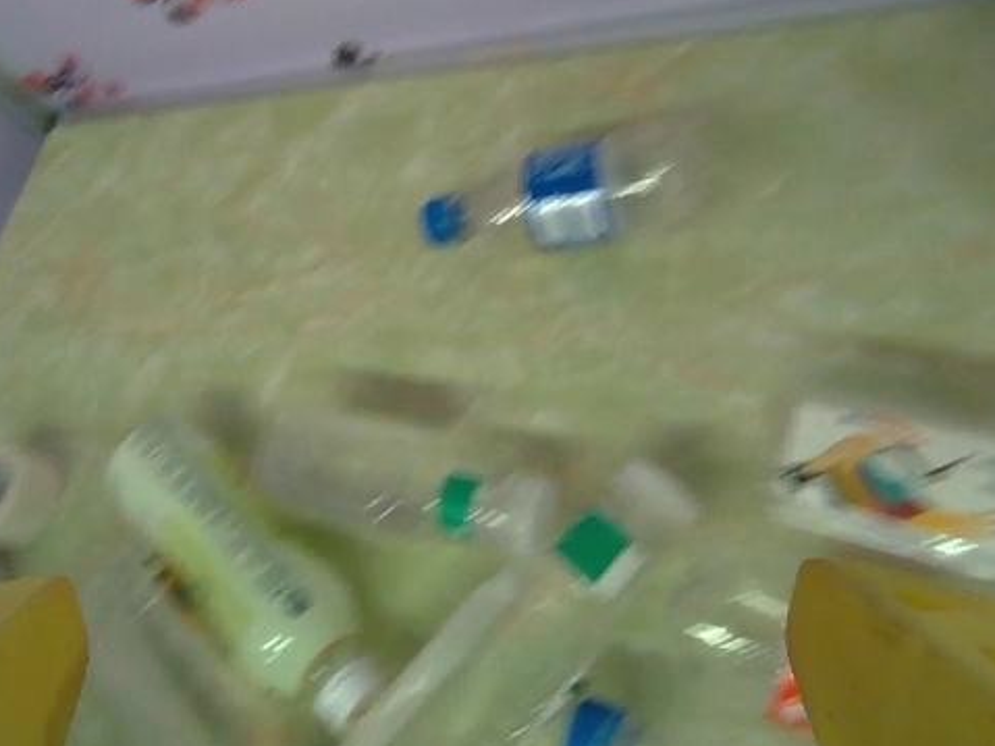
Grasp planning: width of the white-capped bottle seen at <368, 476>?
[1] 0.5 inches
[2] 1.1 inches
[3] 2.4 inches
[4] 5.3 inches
[3] 2.4 inches
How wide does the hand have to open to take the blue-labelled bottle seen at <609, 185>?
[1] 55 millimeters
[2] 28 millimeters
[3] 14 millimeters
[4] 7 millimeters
[1] 55 millimeters
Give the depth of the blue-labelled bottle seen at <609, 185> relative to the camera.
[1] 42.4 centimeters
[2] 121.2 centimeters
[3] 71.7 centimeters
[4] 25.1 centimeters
[1] 42.4 centimeters
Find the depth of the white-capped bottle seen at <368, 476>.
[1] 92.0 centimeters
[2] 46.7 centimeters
[2] 46.7 centimeters
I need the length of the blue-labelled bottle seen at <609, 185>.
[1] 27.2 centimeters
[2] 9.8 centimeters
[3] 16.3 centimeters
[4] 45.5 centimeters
[3] 16.3 centimeters
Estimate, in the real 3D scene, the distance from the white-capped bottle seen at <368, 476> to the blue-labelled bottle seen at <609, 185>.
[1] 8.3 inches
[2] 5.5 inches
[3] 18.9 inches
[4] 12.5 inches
[1] 8.3 inches
